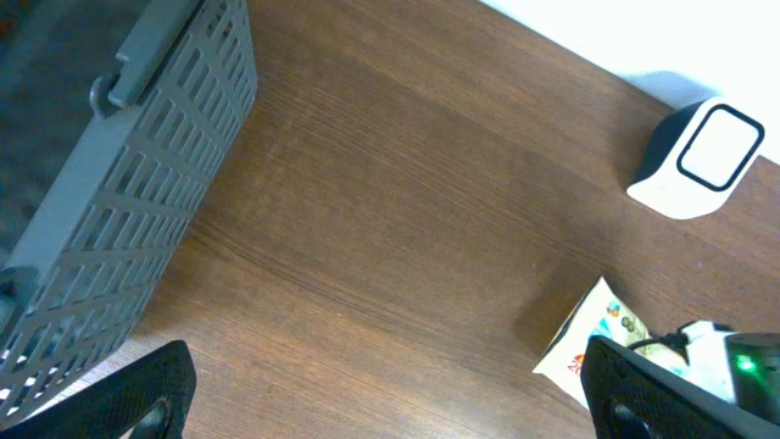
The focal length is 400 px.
- How far apart sideways are the gripper tips and the grey basket @ (106, 172), and in what direction?
A) 15 centimeters right
B) 15 centimeters left
- B) 15 centimeters left
- If the end effector travels 9 centimeters straight along where it's pointed, does it stop short of the grey basket @ (106, 172)?
A) Yes
B) No
- A) Yes
